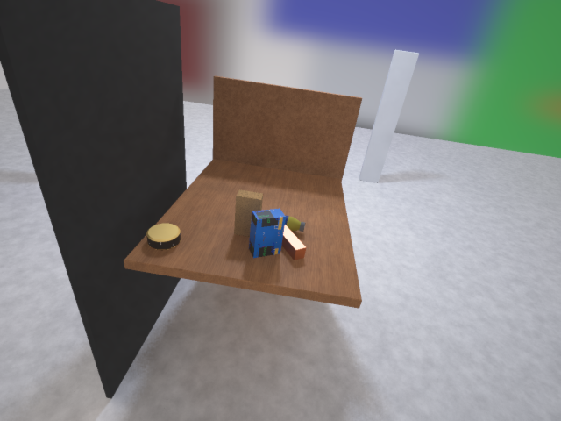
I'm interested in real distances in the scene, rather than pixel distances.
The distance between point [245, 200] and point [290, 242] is 17.1cm.
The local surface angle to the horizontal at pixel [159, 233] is 0°.
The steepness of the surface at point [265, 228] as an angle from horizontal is 90°.
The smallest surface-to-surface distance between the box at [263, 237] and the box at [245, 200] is 4.2cm.
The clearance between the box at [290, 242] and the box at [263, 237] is 1.8cm.
